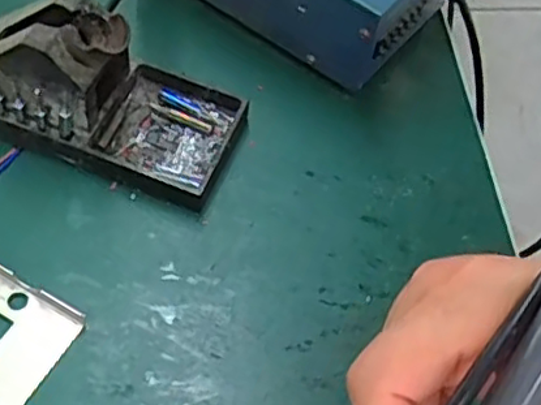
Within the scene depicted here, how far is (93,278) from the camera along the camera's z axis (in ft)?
1.254

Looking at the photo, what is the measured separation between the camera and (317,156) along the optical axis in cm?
44.0

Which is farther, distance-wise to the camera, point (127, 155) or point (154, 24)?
point (154, 24)

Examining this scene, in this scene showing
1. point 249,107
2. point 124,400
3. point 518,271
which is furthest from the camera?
point 249,107

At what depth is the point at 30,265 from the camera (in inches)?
14.87

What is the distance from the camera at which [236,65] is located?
0.484m

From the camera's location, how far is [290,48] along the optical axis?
19.01 inches

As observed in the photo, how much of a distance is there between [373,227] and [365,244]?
1.3 cm

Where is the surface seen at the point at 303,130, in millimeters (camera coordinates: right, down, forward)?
(19, -43, 451)

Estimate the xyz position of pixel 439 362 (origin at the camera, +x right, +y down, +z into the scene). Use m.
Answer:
(0.044, 0.042, 0.197)

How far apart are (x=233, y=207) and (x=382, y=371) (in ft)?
0.748

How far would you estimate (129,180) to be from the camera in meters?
0.410

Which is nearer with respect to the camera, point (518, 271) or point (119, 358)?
point (518, 271)

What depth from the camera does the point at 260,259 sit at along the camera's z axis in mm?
397

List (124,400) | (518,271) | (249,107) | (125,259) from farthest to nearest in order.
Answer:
(249,107), (125,259), (124,400), (518,271)

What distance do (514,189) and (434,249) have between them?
1.175 meters

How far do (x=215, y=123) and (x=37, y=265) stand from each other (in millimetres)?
132

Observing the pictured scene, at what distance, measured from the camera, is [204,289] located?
386mm

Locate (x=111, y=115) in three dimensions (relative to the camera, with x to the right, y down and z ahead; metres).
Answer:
(-0.091, -0.050, 0.425)

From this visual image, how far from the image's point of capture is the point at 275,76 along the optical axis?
47.9 cm

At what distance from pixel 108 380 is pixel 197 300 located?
0.196 feet

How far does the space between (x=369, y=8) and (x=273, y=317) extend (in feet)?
0.595
